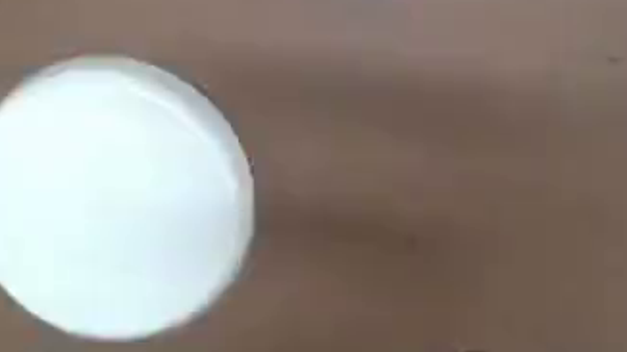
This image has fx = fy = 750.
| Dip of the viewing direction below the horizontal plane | 74° |
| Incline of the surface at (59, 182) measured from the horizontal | 4° |
